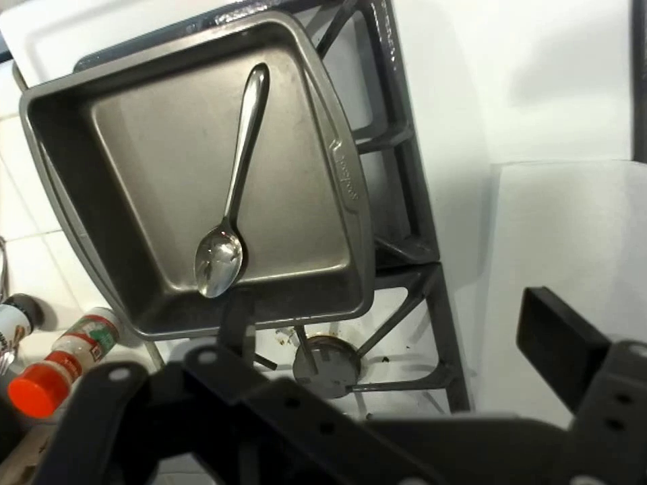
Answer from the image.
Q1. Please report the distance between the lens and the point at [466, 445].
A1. approx. 9.0 centimeters

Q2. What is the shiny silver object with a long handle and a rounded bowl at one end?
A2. It is a metal spoon.

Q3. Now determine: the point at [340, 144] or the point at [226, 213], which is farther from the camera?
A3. the point at [226, 213]

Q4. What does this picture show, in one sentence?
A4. It shows a view from above of a metal pan holding a spoon on a white gas stove, with black gripper parts in the foreground.

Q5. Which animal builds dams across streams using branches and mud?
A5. The beaver

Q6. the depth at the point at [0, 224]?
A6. approx. 50.0 centimeters

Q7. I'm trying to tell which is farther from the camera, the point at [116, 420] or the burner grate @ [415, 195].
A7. the burner grate @ [415, 195]

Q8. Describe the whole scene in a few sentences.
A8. A square, dark metal baking pan with a spoon inside it sits on the black grates of a white stove. To the left, a jar with a red-orange lid stands near some other items by white tiles. Black gripper parts show along the bottom and right of the view.

